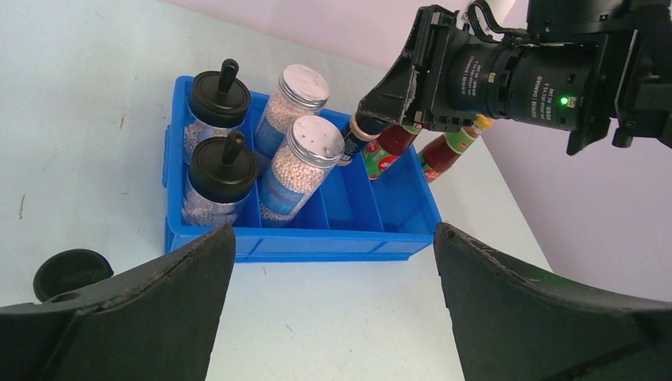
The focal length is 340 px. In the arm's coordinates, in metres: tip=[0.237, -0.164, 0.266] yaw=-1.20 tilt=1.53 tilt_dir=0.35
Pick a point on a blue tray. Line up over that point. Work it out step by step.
Blue tray: pixel (364, 221)
Going straight down, the gripper lands at: (207, 350)
Offset right in the picture ≈ 0.169 m
Offset up in the picture ≈ 0.177 m
Picture right, in the arm's axes = (cos(yaw), sin(yaw)) = (cos(-1.20), sin(-1.20)) = (0.362, -0.932)
Picture up, in the arm's axes = (-sin(yaw), cos(yaw)) = (0.932, 0.362)
Move = offset right * picture right + offset up * picture up = 0.169 * (0.362, -0.932) + 0.177 * (0.932, 0.362) = (0.226, -0.093) m
Goal = tip + move = (0.237, -0.164) + (0.226, -0.093) = (0.463, -0.257) m
Distance to move = sqrt(0.226^2 + (-0.093)^2) = 0.244 m
Lined up before moving (within 0.02 m)? 0.244 >= 0.02, so no
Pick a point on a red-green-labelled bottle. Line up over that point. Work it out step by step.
Red-green-labelled bottle: pixel (441, 152)
Going straight down, the gripper lands at: (207, 350)
Offset right in the picture ≈ 0.262 m
Offset up in the picture ≈ 0.284 m
Picture right, in the arm's axes = (cos(yaw), sin(yaw)) = (cos(-1.20), sin(-1.20)) = (0.362, -0.932)
Picture up, in the arm's axes = (-sin(yaw), cos(yaw)) = (0.932, 0.362)
Move = offset right * picture right + offset up * picture up = 0.262 * (0.362, -0.932) + 0.284 * (0.932, 0.362) = (0.360, -0.141) m
Goal = tip + move = (0.237, -0.164) + (0.360, -0.141) = (0.597, -0.305) m
Distance to move = sqrt(0.360^2 + (-0.141)^2) = 0.387 m
Lined up before moving (within 0.02 m)? 0.387 >= 0.02, so no
